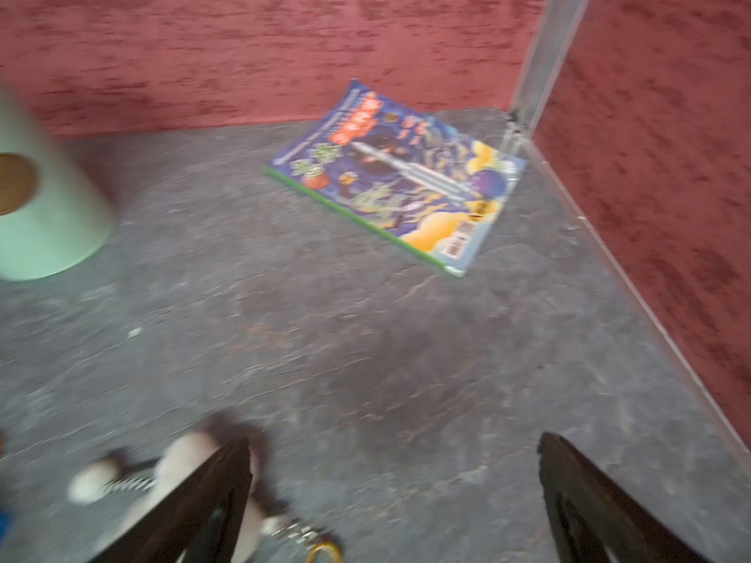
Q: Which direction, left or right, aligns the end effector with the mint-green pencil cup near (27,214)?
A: Left.
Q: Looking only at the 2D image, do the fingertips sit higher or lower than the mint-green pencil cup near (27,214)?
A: Lower.
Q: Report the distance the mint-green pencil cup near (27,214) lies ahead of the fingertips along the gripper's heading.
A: 0.181 metres.
